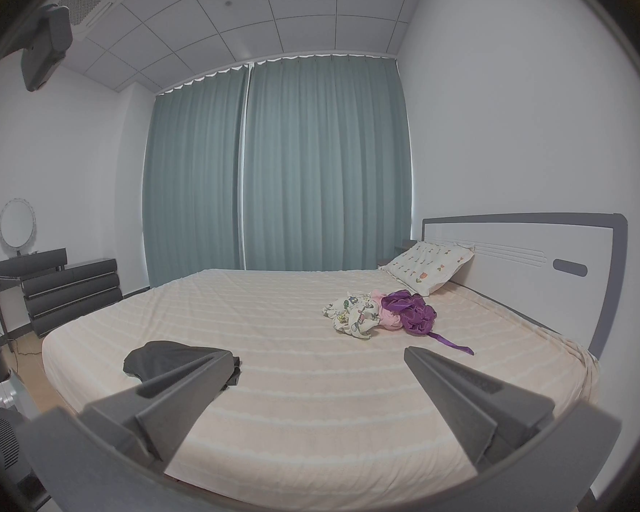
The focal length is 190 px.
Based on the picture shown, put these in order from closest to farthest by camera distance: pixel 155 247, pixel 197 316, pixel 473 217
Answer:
pixel 197 316 → pixel 473 217 → pixel 155 247

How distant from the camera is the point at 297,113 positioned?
1720mm

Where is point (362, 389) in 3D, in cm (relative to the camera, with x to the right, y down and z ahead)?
(10.0, 30.8, 37.2)

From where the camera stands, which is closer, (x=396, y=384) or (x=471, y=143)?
(x=396, y=384)

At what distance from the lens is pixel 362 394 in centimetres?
35.8

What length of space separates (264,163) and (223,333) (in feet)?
5.760

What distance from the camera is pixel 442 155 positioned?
46.60 inches

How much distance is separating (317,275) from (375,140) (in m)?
1.505

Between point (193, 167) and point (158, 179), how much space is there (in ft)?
1.934

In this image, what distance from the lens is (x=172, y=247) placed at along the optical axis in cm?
196.0

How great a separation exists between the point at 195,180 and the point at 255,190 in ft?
2.634

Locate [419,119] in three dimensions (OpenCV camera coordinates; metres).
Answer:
(0.952, -1.293, 1.425)

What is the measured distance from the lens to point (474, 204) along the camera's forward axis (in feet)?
2.980

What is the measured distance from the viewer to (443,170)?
1191 millimetres

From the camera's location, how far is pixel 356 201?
1.849 m

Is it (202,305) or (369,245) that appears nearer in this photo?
(202,305)

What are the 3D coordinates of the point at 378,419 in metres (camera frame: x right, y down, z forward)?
(0.118, 0.319, 0.288)

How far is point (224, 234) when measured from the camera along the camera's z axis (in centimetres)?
192.5

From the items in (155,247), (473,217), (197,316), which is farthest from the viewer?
(155,247)

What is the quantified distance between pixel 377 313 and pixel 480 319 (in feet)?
1.543

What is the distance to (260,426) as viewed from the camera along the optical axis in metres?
0.266

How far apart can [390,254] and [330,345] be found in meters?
1.608

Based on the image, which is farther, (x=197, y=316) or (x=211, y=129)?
(x=211, y=129)
